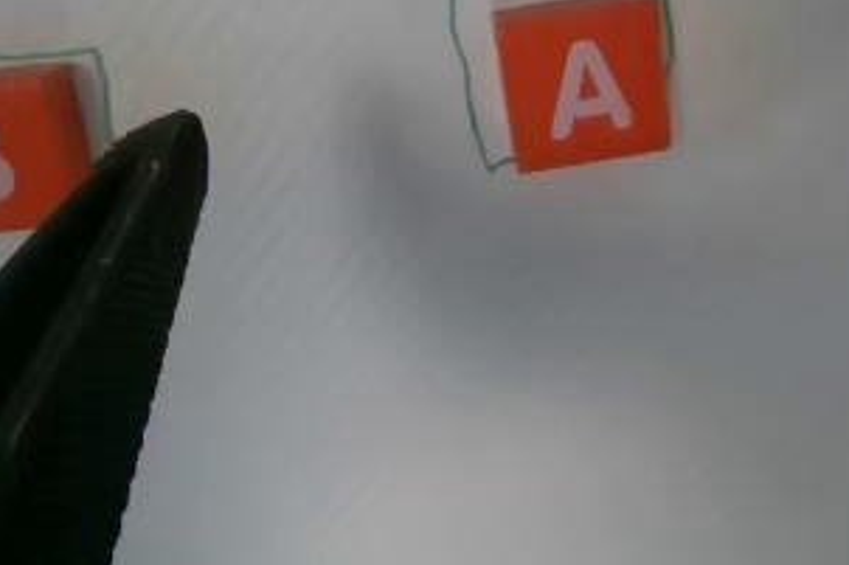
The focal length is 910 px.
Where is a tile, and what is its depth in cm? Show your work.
Location: (588, 88)
Opposite edges: (506, 92), (664, 67)
Apparent size = sqrt((664 - 506)**2 + (92 - 67)**2) = 160 px
Actual size ~ 2.9 cm
Distance from the camera = focal length * actual size / apparent size = 910 * 2.9 / 160 = 16.5 cm
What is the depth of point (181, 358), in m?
0.199
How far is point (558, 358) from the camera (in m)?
0.202
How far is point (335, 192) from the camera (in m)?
0.188
